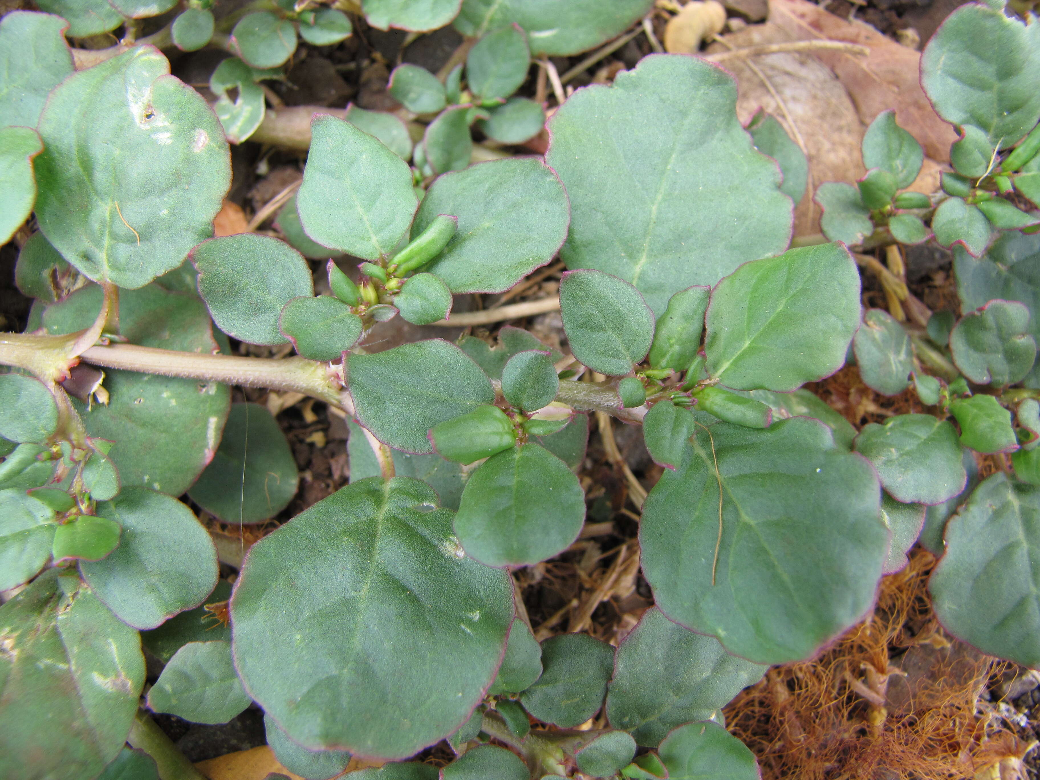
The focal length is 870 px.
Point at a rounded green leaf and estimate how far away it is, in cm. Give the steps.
Location: (368, 621)
Edges: (247, 686), (502, 571)
Size in the image = sqrt((502 - 247)^2 + (686 - 571)^2) = 280 px
Physical size: about 3.0 cm
Depth = focal length * physical size / size in the image = 870 * 3.0 / 280 = 9.3 cm
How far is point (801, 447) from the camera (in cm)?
9.0
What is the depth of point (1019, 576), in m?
0.110
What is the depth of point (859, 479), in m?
0.087
